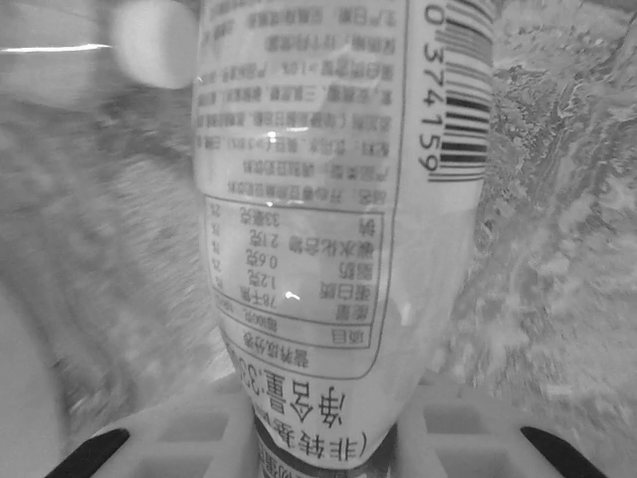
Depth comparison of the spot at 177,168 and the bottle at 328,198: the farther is the spot at 177,168.
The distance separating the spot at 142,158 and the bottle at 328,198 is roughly 6.7 inches.
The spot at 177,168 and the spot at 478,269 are 5.8 inches apart.
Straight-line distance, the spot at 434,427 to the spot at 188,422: 1.8 inches.
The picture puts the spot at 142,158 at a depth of 7.6 inches.
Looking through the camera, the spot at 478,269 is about 6.4 inches away.
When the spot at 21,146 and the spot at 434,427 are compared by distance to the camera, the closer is the spot at 434,427.
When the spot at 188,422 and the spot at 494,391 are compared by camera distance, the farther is the spot at 494,391.
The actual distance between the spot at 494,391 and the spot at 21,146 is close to 10.5 inches.
